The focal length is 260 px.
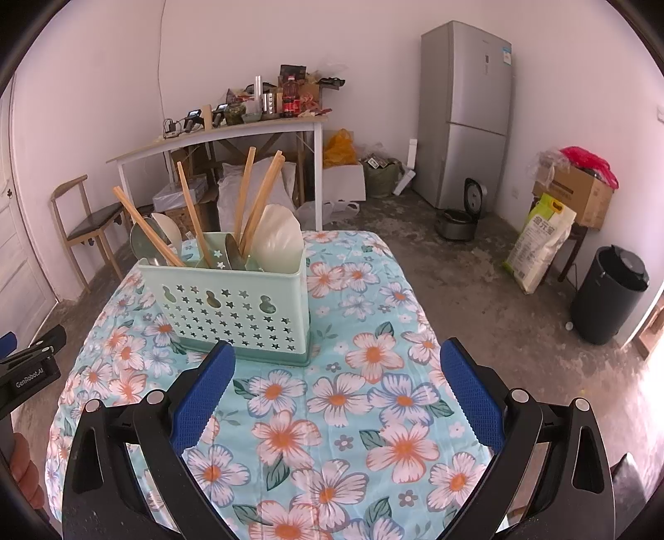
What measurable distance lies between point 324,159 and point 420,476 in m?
1.938

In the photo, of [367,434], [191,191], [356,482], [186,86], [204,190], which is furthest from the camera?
[186,86]

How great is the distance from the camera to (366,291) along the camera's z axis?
0.365 meters

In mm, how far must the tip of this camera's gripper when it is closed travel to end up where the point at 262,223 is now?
145

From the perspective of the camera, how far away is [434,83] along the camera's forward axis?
1.503m

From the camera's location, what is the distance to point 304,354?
0.912ft

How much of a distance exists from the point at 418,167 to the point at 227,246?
221.2 centimetres

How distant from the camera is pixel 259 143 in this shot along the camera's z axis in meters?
1.833

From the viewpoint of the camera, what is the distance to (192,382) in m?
0.066

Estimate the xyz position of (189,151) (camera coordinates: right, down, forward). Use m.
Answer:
(-1.114, -0.912, 1.508)

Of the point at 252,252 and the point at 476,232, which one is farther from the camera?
the point at 476,232

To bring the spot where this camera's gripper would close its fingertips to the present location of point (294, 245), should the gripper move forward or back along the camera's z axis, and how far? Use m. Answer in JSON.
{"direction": "forward", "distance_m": 0.093}

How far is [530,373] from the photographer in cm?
73.6

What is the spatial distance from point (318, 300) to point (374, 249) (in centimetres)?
17.1

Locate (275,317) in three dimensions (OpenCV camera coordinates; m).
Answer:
(-0.060, 0.042, 0.234)

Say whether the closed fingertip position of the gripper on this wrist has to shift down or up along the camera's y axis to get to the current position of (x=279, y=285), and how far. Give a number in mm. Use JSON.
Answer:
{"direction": "up", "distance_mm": 26}

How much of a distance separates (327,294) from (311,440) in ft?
0.652

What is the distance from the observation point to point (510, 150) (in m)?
1.580

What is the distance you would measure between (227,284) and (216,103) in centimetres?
232.9

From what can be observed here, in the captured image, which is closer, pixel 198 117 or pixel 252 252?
pixel 252 252

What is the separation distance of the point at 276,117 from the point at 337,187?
0.725 metres

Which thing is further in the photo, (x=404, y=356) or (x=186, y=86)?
(x=186, y=86)

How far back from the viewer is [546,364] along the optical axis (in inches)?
29.58

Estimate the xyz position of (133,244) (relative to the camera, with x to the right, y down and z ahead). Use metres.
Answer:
(-0.225, -0.032, 0.211)

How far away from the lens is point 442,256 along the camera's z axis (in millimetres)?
1389

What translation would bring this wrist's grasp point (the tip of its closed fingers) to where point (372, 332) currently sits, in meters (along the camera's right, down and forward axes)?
(0.040, 0.035, 0.177)

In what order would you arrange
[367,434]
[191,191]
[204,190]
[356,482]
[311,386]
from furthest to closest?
[204,190]
[191,191]
[311,386]
[367,434]
[356,482]
